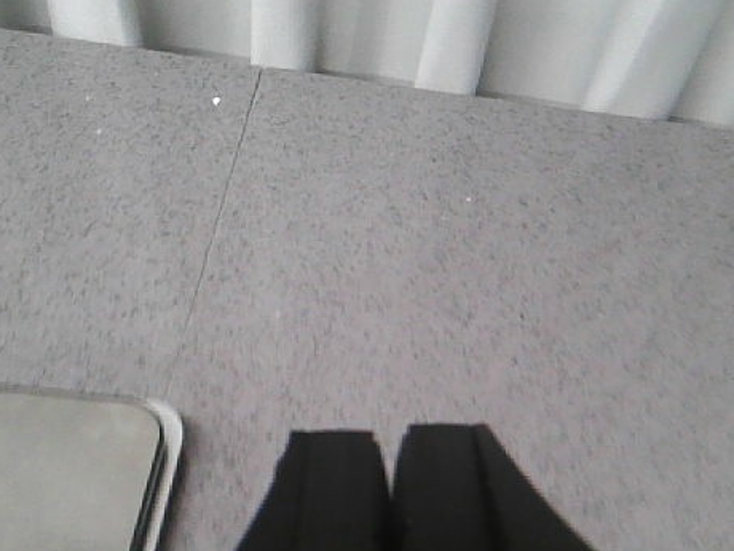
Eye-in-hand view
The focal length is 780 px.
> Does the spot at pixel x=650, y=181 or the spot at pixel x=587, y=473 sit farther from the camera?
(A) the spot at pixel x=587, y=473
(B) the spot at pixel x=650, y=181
B
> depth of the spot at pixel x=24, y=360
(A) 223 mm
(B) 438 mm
B
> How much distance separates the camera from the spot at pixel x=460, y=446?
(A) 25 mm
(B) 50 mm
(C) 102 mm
C
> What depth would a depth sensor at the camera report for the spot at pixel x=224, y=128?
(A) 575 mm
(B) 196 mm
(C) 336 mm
A
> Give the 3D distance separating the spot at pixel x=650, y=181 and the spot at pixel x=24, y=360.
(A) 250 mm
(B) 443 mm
B
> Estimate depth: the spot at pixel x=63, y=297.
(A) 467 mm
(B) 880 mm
A
